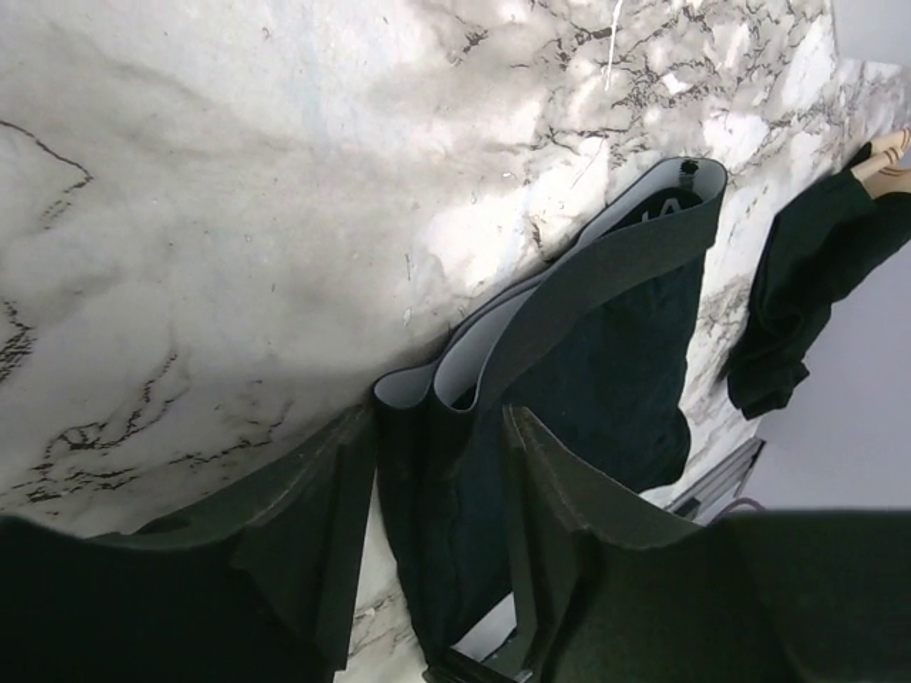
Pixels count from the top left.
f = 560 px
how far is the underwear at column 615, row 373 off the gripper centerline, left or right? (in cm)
7.4 cm to the right.
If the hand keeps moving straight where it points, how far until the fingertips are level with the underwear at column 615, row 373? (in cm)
6.5 cm.
